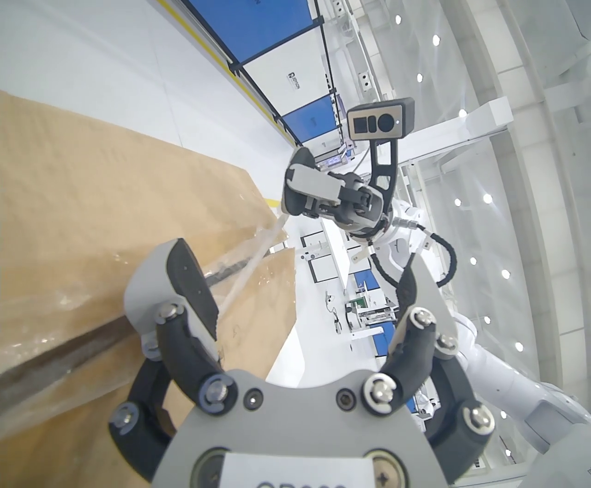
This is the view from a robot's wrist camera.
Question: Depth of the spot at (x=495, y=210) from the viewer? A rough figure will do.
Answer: About 5.0m.

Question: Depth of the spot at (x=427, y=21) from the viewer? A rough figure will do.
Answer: About 4.6m.

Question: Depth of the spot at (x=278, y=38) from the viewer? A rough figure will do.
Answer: About 2.2m.

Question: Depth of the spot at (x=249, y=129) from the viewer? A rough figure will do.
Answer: About 2.5m.

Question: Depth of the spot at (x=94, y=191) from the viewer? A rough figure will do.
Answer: About 0.1m.

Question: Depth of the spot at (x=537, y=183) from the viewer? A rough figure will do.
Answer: About 4.1m.

